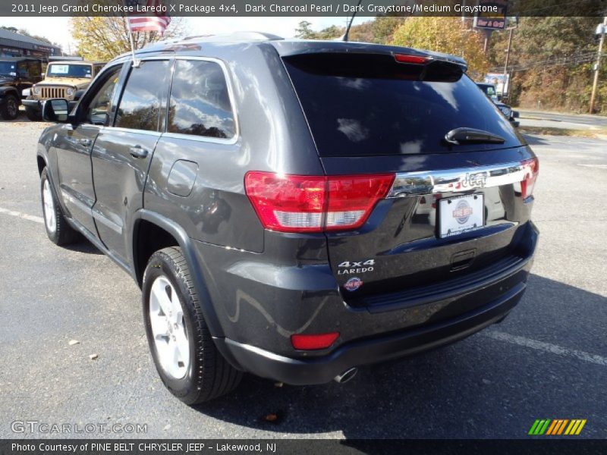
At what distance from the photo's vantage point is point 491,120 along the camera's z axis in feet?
8.68

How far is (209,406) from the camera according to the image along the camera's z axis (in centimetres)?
257

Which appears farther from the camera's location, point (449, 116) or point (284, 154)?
point (449, 116)

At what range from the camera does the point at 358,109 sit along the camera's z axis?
2.16 metres

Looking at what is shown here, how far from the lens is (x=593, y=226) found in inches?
246

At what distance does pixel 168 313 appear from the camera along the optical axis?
263cm

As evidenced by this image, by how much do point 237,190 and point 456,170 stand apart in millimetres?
978

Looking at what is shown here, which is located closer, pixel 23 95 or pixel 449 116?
pixel 449 116

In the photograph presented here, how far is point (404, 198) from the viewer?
2.04 meters

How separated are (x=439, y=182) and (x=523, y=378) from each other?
59.6 inches

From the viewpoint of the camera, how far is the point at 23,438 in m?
2.31

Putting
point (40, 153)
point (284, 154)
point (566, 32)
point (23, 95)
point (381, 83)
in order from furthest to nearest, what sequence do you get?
point (566, 32) → point (23, 95) → point (40, 153) → point (381, 83) → point (284, 154)

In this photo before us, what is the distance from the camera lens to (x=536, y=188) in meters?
8.59

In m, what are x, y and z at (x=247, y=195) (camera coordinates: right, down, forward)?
(-0.23, -0.13, 2.00)

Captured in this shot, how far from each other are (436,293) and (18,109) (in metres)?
21.0

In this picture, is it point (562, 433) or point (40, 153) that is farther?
point (40, 153)

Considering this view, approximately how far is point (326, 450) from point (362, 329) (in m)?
0.70

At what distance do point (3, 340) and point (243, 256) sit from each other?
211cm

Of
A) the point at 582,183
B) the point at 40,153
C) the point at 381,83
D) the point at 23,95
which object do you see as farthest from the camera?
the point at 23,95

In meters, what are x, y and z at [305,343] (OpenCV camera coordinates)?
(0.01, 0.47, 1.98)

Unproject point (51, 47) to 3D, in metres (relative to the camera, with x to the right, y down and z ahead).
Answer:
(-29.14, -20.88, 56.34)

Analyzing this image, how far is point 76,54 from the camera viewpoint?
78.9ft

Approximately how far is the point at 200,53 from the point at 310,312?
151 cm
